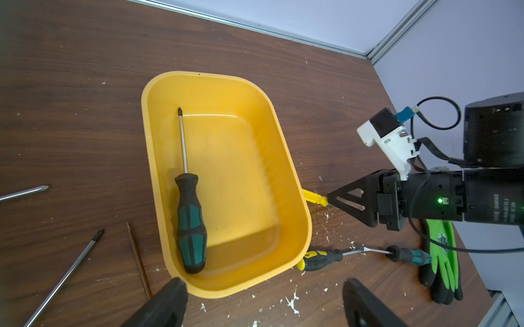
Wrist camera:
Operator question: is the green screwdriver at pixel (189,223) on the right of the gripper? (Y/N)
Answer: N
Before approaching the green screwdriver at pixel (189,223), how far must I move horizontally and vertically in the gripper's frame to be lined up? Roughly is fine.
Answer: left 3 inches, down 2 inches
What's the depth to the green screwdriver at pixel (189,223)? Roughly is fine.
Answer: around 8 inches
